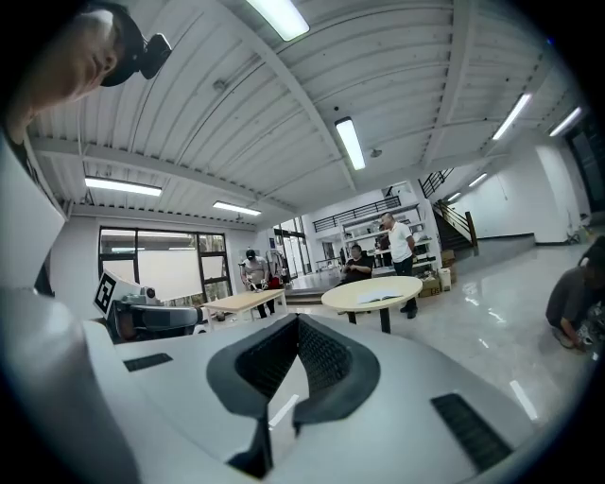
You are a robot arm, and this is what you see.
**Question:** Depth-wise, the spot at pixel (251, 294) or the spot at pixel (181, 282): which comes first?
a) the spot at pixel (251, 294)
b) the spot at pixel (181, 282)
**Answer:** a)

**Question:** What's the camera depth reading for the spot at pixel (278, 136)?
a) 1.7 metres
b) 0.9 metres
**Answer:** a)

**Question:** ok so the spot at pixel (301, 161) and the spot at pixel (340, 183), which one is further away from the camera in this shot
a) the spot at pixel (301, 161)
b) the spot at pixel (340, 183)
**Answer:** b)

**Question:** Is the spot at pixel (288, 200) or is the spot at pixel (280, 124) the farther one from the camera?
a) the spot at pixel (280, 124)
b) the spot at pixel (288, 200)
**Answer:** b)

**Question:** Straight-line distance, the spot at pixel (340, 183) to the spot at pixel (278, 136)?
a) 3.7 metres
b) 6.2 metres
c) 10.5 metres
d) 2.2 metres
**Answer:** d)

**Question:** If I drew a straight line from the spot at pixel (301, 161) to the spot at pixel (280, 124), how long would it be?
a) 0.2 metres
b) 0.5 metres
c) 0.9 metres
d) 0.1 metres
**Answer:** c)

